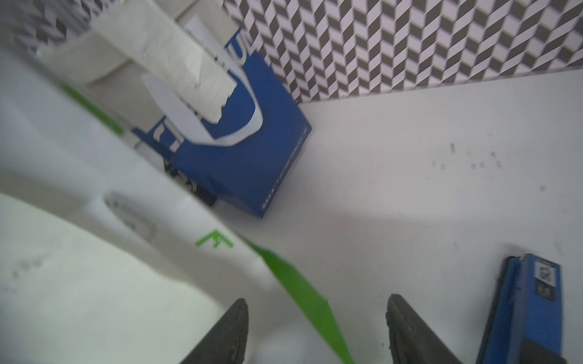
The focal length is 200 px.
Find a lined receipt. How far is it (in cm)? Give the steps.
Pixel: (134, 25)
Edges: (153, 74), (185, 33)
Span in the image = √((185 - 153)² + (74 - 33)²) = 52 px
Real span ≈ 6.3 cm
Distance from the camera = focal length · real span / span in the image = 200 · 6.3 / 52 = 24.2 cm
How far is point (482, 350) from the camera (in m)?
0.191
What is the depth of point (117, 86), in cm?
21.5
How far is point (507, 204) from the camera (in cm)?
25.9
